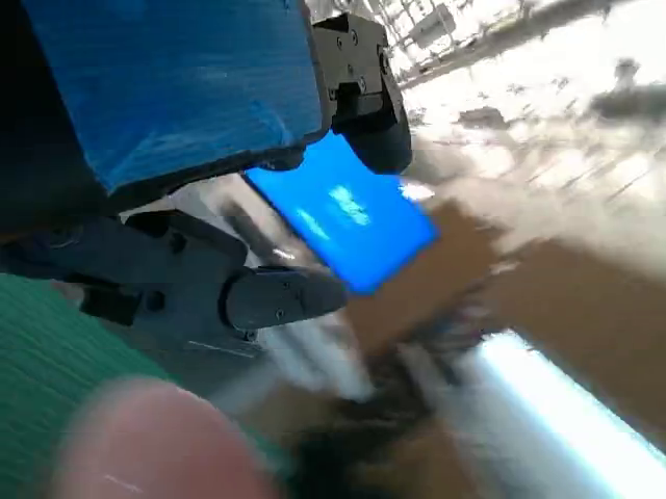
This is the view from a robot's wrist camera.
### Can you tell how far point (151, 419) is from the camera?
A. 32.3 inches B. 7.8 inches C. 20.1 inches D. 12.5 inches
D.

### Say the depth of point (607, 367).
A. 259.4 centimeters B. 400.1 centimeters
A.

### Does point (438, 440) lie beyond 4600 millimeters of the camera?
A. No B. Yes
A.

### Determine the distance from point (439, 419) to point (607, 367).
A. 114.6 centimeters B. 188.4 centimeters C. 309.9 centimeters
A.

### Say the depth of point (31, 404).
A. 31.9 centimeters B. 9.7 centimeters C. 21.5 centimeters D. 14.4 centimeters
A.

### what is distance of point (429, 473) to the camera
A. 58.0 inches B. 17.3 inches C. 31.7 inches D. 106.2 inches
D.

